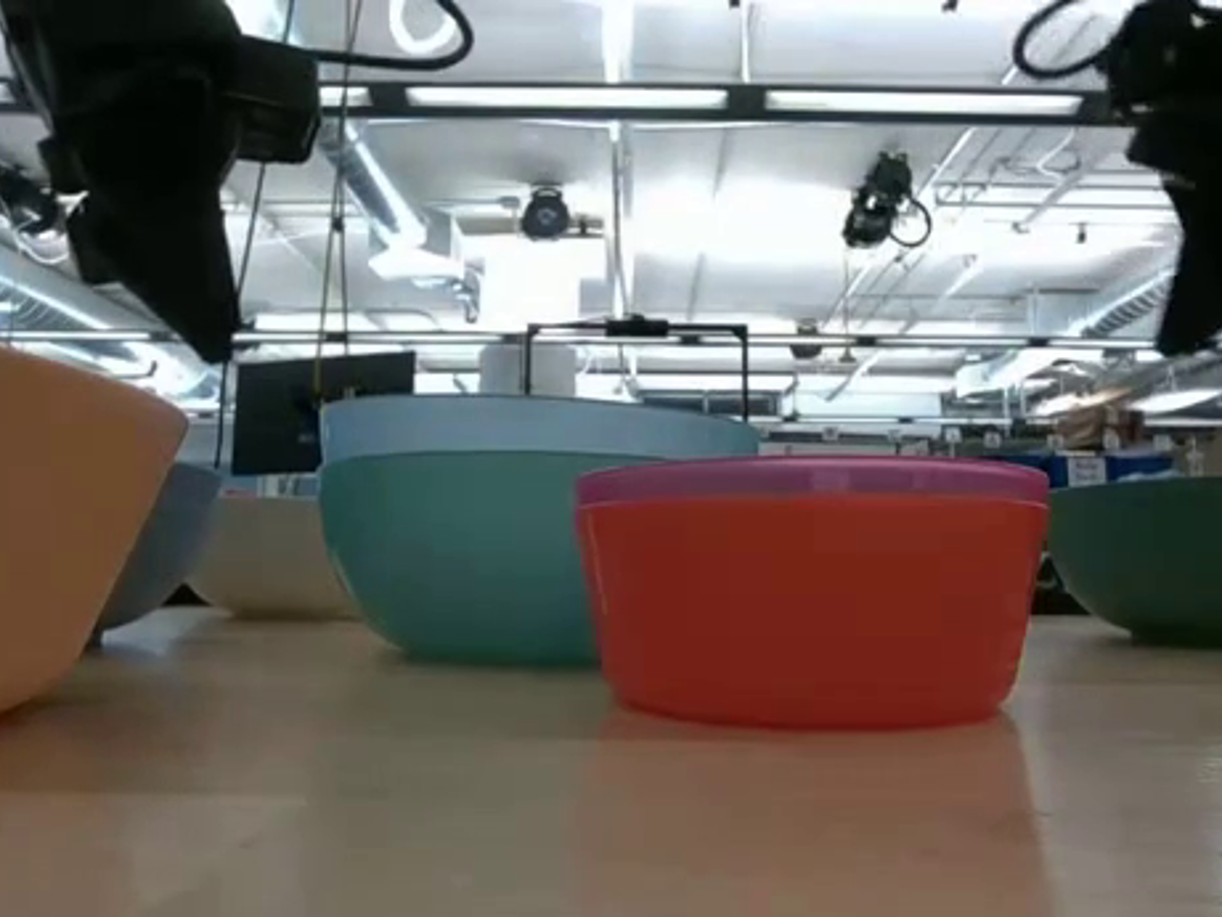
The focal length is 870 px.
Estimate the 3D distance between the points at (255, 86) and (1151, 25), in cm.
37.2
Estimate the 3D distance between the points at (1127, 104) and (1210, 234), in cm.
6.7
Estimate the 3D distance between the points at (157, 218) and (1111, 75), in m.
0.39
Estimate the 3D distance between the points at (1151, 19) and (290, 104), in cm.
36.1
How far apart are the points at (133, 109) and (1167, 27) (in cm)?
39.8
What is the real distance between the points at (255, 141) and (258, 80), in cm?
3.8
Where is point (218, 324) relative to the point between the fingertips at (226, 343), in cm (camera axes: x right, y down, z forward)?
0.7, -0.4, -2.1
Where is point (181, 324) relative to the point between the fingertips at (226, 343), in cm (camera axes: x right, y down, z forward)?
-2.4, -1.0, 0.9
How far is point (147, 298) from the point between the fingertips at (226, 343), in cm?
4.4
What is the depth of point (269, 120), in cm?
39.2
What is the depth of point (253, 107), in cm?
38.1
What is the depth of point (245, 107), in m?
0.38
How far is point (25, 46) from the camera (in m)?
0.34
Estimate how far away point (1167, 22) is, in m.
0.34
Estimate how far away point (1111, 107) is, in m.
0.38
